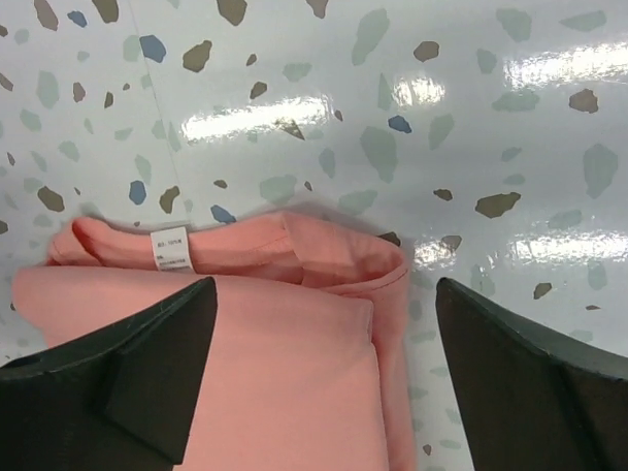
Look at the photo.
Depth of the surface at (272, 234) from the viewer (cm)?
21.7 centimeters

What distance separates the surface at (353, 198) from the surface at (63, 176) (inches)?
7.3 inches

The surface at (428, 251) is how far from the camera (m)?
0.199 meters

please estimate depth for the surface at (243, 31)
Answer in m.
0.191 meters

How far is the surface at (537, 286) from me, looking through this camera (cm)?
18.8 centimeters

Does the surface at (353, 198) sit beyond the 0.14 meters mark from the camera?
yep

